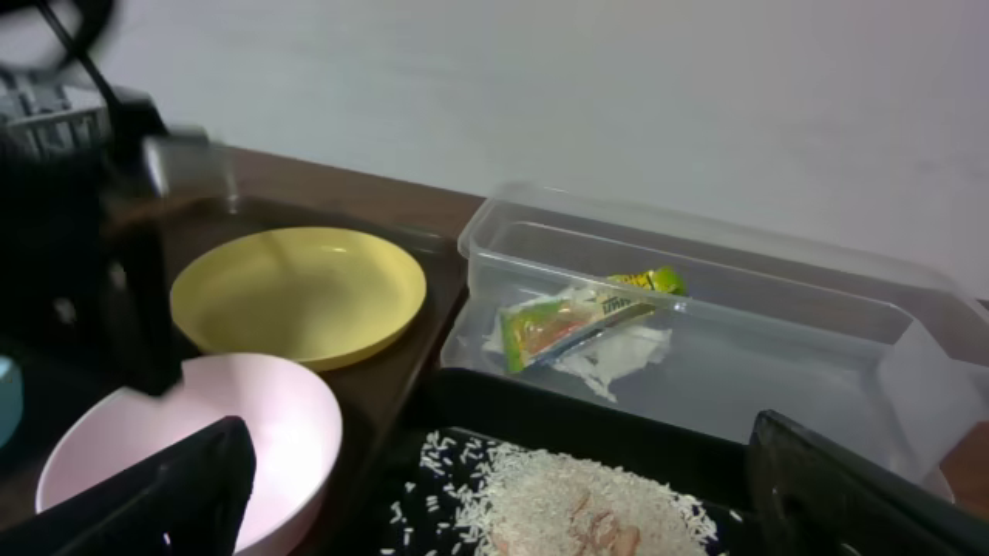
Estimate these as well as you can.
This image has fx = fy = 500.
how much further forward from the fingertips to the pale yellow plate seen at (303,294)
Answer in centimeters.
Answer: Around 28.7 cm
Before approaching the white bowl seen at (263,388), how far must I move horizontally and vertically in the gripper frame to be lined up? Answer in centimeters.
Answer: Left: 12.4 cm, down: 9.7 cm
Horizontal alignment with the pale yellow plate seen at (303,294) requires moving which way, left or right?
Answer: Left
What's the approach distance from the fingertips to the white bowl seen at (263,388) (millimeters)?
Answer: Around 148 mm
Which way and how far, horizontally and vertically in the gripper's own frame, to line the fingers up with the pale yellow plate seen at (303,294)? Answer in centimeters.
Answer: Left: 15.2 cm, down: 10.9 cm
